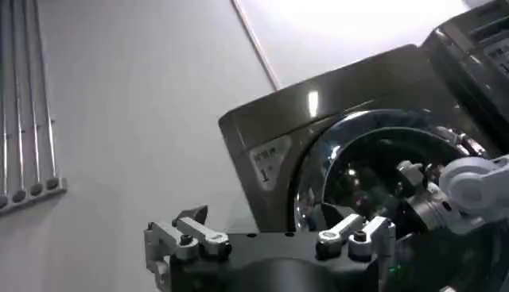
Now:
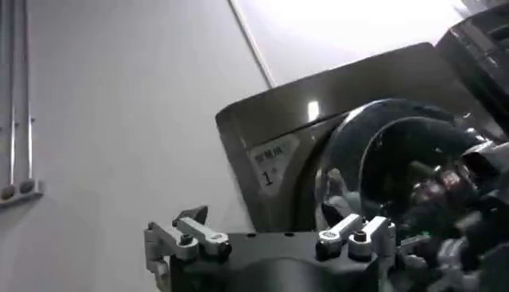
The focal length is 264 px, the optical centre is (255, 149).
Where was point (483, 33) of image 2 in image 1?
[464, 34]
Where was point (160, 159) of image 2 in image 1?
[170, 155]
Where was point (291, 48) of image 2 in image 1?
[292, 43]
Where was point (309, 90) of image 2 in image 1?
[304, 93]
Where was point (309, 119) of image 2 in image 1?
[302, 121]
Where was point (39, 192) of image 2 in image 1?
[63, 189]
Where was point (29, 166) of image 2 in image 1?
[52, 164]
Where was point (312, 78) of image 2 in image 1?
[304, 83]
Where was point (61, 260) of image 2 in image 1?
[87, 249]
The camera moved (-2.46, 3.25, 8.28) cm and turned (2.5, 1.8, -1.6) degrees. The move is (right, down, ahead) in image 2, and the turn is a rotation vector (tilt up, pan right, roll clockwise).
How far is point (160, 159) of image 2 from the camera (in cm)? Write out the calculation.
In image 1: (170, 155)
Lens distortion: small
Without the rotation = (170, 155) rotated by (-2.5, -1.8, 1.6) degrees = (160, 164)
Parallax in y = 164 − 159 = 5 px, too small to triangulate
Depth ≈ 139.0 cm
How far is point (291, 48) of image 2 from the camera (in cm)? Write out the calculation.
In image 1: (292, 43)
Lens distortion: small
Without the rotation = (292, 43) rotated by (-2.5, -1.8, 1.6) degrees = (286, 57)
Parallax in y = 57 − 48 = 9 px, too small to triangulate
Depth ≈ 167.5 cm
